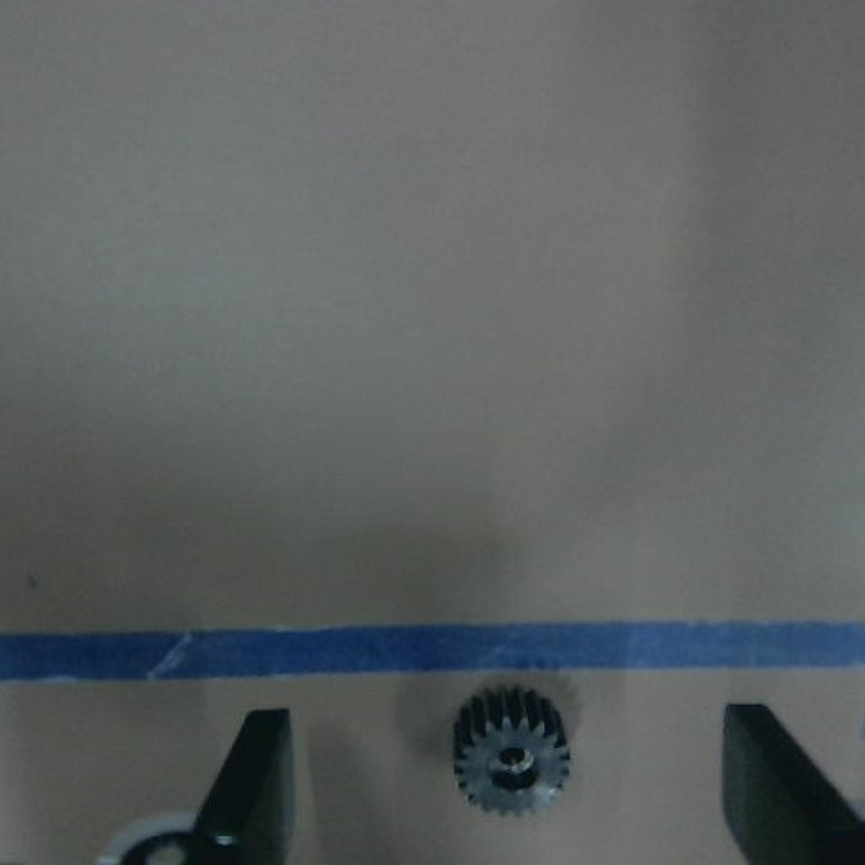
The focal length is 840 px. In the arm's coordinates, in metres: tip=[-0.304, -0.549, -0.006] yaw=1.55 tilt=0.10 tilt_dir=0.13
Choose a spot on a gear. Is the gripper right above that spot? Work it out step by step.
Gear: pixel (512, 752)
Spot straight below the gripper: (504, 735)
Gap right in the picture ≈ 0.001 m
Gap up in the picture ≈ -0.002 m
Picture right, in the arm's axes = (cos(yaw), sin(yaw)) = (cos(1.55), sin(1.55)) = (0.021, 1.000)
Picture up, in the arm's axes = (-sin(yaw), cos(yaw)) = (-1.000, 0.021)
Move = gap right × picture right + gap up × picture up = 0.001 × (0.021, 1.000) + (-0.002) × (-1.000, 0.021) = (0.002, 0.001) m
Goal = tip + move = (-0.304, -0.549) + (0.002, 0.001) = (-0.302, -0.548) m
Distance to move = √(0.002² + 0.001²) = 0.002 m
Lined up (within 0.02 m)? 0.002 < 0.02, so yes
